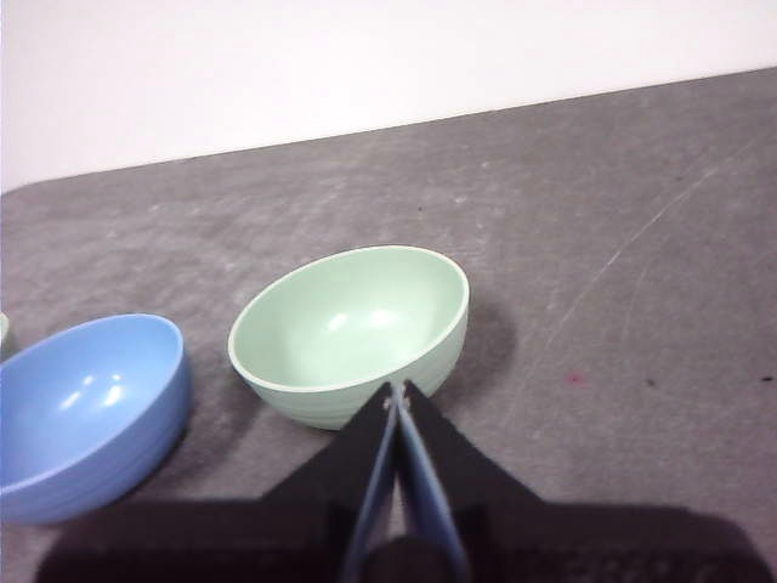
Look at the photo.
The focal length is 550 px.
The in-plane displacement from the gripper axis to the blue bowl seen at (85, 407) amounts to 20cm left and 13cm down.
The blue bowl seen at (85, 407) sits 30cm from the gripper's fingertips.
